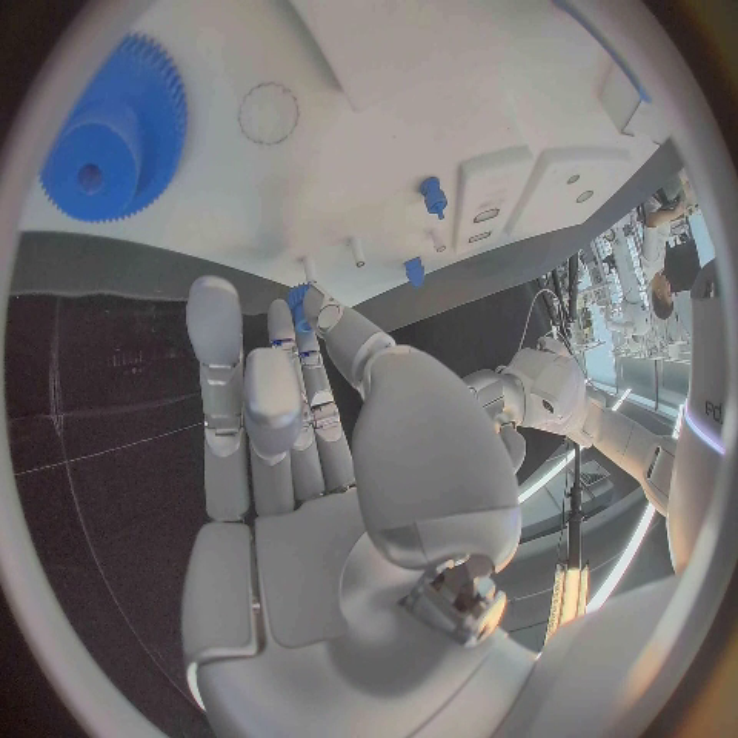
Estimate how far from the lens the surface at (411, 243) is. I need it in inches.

7.3 inches

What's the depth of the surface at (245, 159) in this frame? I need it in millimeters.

64 millimeters

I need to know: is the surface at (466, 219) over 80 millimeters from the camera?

yes

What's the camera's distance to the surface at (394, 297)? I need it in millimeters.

355 millimeters

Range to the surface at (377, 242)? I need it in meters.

0.169 meters

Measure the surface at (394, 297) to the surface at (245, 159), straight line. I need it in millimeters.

311 millimeters

